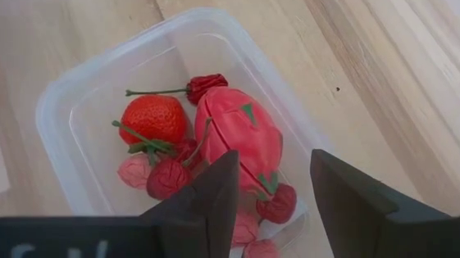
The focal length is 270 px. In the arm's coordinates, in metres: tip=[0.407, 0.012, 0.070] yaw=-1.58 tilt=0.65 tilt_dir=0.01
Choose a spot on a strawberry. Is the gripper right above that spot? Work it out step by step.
Strawberry: at (275, 210)
Spot straight below the gripper: (273, 166)
Error right in the picture ≈ 0.001 m
Error up in the picture ≈ -0.023 m
Picture right, in the arm's axes = (cos(yaw), sin(yaw)) = (cos(-1.58), sin(-1.58)) = (-0.009, -1.000)
Picture up, in the arm's axes = (-sin(yaw), cos(yaw)) = (1.000, -0.009)
Move = error right * picture right + error up * picture up = 0.001 * (-0.009, -1.000) + (-0.023) * (1.000, -0.009) = (-0.023, -0.001) m
Goal = tip + move = (0.407, 0.012) + (-0.023, -0.001) = (0.384, 0.011) m
Distance to move = sqrt((-0.023)^2 + (-0.001)^2) = 0.023 m
Lined up (within 0.02 m)? 0.023 >= 0.02, so no
